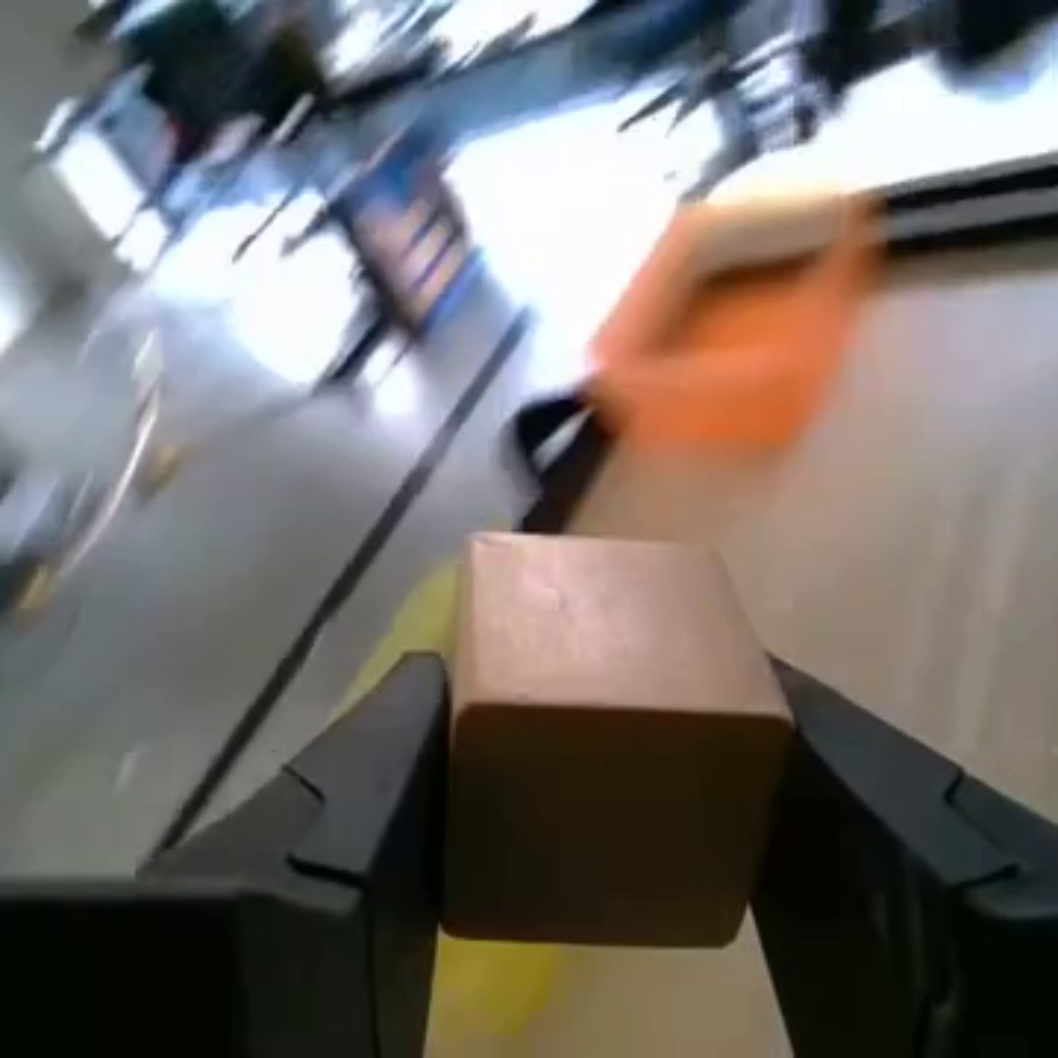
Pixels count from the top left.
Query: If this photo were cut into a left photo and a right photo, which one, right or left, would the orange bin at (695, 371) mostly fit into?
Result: right
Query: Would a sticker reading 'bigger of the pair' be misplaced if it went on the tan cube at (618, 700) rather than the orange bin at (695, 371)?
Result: yes
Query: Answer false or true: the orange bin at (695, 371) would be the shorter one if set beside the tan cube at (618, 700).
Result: false
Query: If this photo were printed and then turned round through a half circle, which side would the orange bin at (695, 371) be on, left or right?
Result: left
